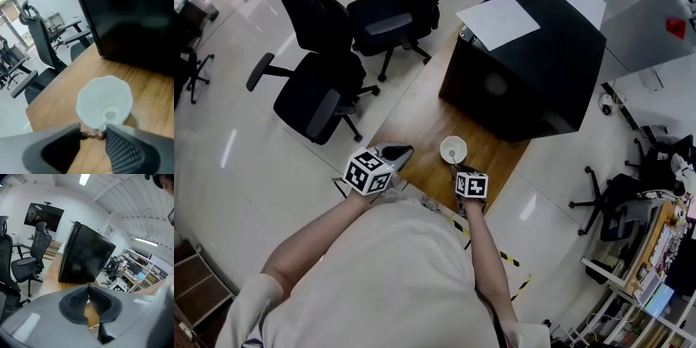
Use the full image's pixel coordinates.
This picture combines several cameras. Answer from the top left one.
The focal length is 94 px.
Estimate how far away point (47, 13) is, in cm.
347.7
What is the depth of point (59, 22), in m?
3.409
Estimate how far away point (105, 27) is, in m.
0.256
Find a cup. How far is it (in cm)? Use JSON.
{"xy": [101, 98], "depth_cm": 19.3}
